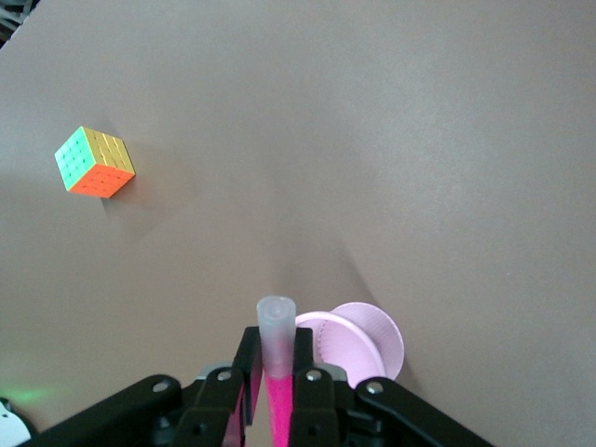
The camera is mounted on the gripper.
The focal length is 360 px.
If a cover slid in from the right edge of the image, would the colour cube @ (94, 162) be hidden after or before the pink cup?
After
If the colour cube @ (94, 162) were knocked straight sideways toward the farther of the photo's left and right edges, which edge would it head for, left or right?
Right
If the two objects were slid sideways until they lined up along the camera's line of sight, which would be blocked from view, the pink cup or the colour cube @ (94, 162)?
The colour cube
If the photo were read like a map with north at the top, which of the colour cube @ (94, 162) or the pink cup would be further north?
The colour cube
